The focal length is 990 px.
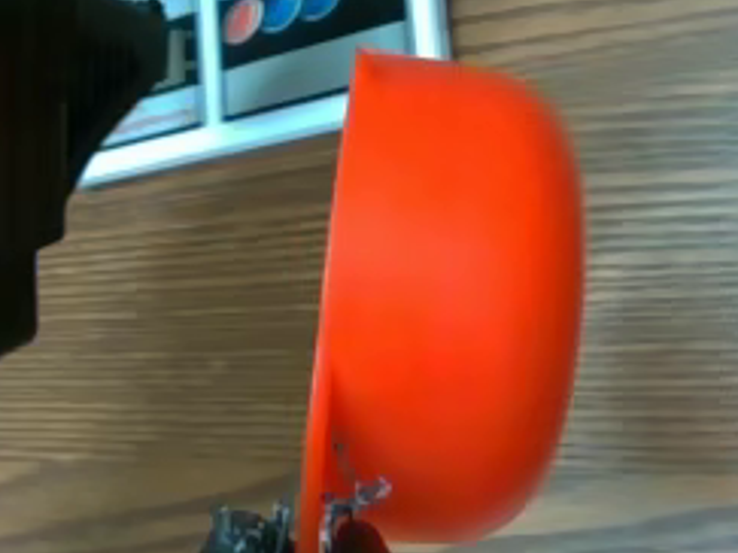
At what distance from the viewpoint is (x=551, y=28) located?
273 millimetres

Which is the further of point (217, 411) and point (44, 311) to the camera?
point (44, 311)

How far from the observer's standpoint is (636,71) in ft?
0.849

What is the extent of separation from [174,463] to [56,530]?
0.176 feet

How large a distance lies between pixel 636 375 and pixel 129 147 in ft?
0.579

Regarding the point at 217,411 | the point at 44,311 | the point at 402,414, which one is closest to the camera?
the point at 402,414

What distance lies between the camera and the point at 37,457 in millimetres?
337

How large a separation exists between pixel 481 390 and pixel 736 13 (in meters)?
0.187

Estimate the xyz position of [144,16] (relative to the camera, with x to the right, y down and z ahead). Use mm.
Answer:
(-55, -63, 234)

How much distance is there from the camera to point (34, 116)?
0.155 metres

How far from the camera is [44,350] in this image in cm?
34.6

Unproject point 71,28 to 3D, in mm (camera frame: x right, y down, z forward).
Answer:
(-49, -41, 159)

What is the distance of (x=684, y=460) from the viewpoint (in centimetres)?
23.7

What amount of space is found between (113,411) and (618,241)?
172 mm

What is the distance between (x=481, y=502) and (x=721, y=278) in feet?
0.506

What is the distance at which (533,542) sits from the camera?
0.250 metres

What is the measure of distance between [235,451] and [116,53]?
0.421 ft

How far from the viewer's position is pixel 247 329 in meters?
0.304

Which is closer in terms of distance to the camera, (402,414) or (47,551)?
(402,414)

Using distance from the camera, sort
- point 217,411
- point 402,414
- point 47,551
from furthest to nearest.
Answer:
point 47,551
point 217,411
point 402,414

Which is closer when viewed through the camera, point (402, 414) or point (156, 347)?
point (402, 414)

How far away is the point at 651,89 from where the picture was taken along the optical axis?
25.6 centimetres

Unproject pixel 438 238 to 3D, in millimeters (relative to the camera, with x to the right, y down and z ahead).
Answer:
(7, -4, 100)
